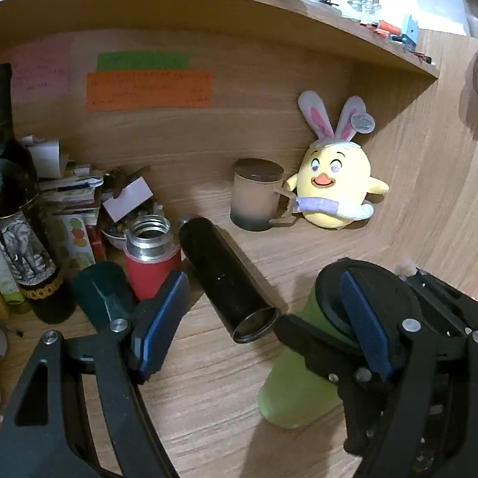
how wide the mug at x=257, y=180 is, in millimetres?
114 millimetres
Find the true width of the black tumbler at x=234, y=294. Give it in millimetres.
58 millimetres
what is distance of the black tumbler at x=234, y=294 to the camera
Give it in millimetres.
272 millimetres
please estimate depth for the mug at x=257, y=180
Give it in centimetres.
43.0 centimetres
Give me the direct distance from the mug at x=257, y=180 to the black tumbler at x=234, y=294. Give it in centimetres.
21.3 centimetres
